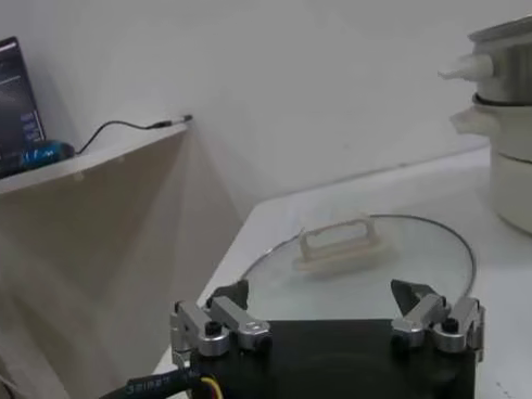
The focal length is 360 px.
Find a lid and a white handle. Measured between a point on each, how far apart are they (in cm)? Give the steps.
Lid: pixel (324, 274), depth ≈ 43.3 cm
White handle: pixel (470, 68), depth ≈ 35.6 cm
Gap across the image ≈ 26.4 cm
Depth gap = 43.3 − 35.6 = 7.7 cm
Total distance = √(gap across the image² + depth gap²) = √(26.4² + 7.7²) = 27.5 cm
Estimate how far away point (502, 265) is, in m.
0.354
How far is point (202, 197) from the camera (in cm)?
82.1
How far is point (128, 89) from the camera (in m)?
0.760
